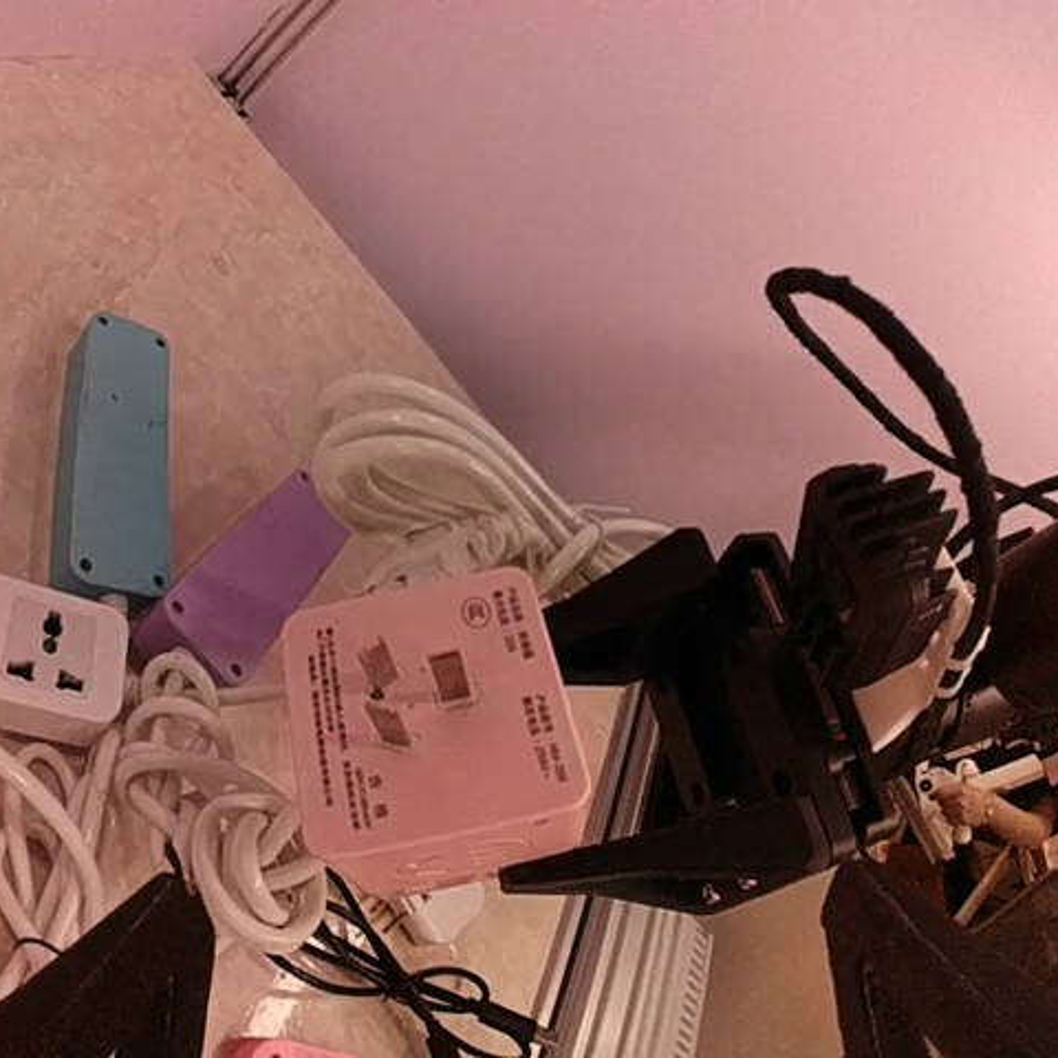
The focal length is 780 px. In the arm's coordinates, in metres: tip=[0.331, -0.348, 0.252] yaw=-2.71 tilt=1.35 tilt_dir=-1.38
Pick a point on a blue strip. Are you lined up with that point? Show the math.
Blue strip: at (113, 452)
Going straight down, the gripper lands at: (25, 997)
Offset right in the picture ≈ -0.048 m, ignoring height (the point only appears right of the landing spot because of the viewpoint)
Offset up in the picture ≈ 0.231 m
Picture right, in the arm's axes = (cos(yaw), sin(yaw)) = (cos(-2.71), sin(-2.71)) = (-0.908, -0.418)
Picture up, in the arm's axes = (-sin(yaw), cos(yaw)) = (0.418, -0.908)
Move = offset right · picture right + offset up · picture up = -0.048 · (-0.908, -0.418) + 0.231 · (0.418, -0.908) = (0.140, -0.190) m
Target = tip + move = (0.331, -0.348) + (0.140, -0.190) = (0.471, -0.538) m
Length of the move = √(0.140² + (-0.190)²) = 0.236 m
Lined up (within 0.02 m)? 0.236 ≥ 0.02, so no
